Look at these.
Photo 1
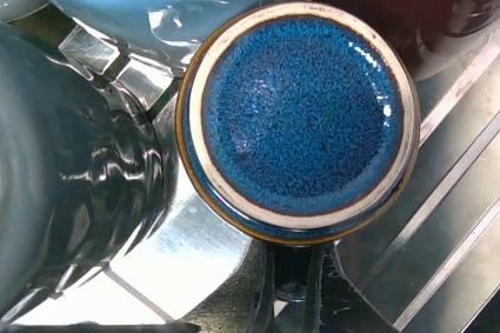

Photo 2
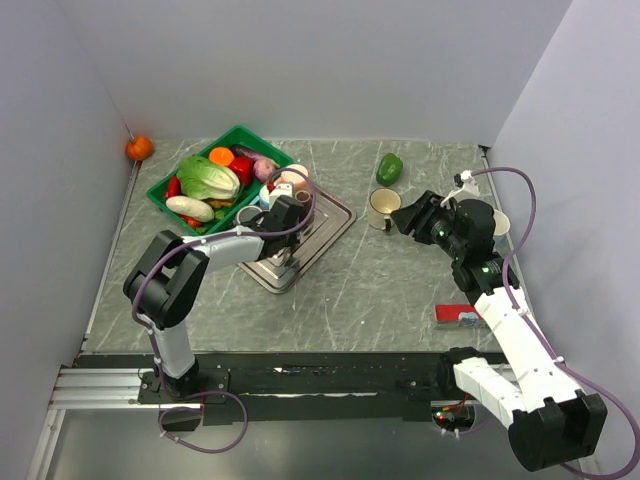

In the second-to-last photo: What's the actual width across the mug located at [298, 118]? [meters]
Maybe 0.053 meters.

